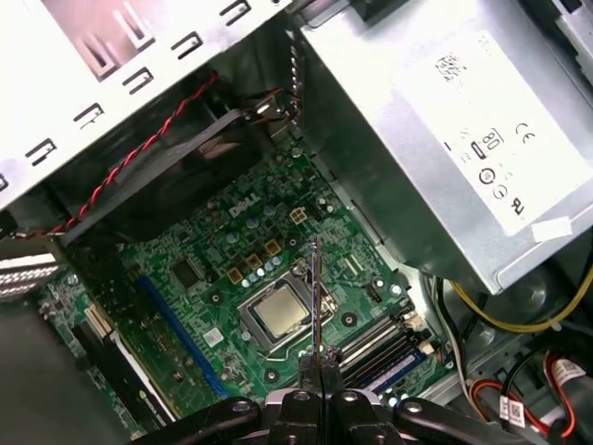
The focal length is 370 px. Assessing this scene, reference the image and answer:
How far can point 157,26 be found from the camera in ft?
0.44

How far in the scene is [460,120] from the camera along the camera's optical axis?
0.15 meters

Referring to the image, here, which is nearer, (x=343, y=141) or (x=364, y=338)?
(x=343, y=141)

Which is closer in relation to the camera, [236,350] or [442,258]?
[442,258]

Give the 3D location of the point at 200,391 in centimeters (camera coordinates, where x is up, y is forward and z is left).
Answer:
(-11.6, 25.5, 6.7)

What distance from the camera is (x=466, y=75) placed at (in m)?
0.15

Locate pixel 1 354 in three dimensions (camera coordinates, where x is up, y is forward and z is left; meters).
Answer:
(-0.085, 0.242, 0.197)

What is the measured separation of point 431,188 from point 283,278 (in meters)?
0.16

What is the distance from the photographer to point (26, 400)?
0.768ft

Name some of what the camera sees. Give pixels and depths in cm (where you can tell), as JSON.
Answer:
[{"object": "silver power supply", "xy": [445, 139], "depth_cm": 14.8}, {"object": "ram", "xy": [315, 297]}]

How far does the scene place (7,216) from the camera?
0.15 metres

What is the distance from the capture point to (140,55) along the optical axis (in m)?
0.13

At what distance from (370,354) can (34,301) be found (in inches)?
10.64

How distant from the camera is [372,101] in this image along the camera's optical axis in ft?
0.49

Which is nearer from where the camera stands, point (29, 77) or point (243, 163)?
point (29, 77)

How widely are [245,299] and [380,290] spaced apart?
106 millimetres

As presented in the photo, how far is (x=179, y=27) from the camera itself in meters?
0.13

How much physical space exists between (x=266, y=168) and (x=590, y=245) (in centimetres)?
22.9
